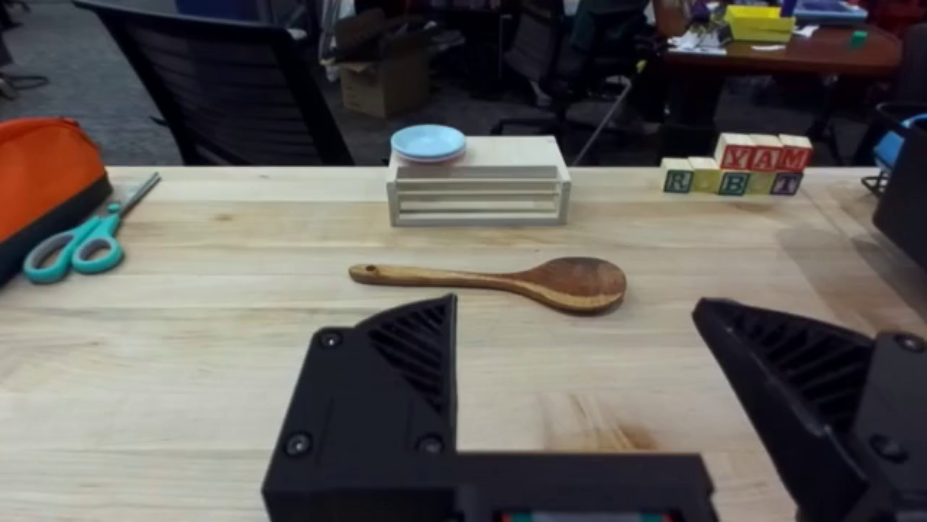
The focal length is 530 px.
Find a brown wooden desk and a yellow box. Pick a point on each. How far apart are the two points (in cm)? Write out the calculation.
Brown wooden desk: at (790, 54), depth: about 146.7 cm
Yellow box: at (761, 22), depth: about 150.1 cm
Difference in the image plane: about 12.1 cm
Depth difference = 150.1 - 146.7 = 3.4 cm
Distance = sqrt(difference in the image plane^2 + depth difference^2) = sqrt(12.1^2 + 3.4^2) = 12.6 cm
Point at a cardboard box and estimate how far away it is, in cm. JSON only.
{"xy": [386, 73], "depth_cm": 295.1}
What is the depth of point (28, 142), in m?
0.525
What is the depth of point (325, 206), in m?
0.582
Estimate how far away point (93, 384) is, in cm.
37.7
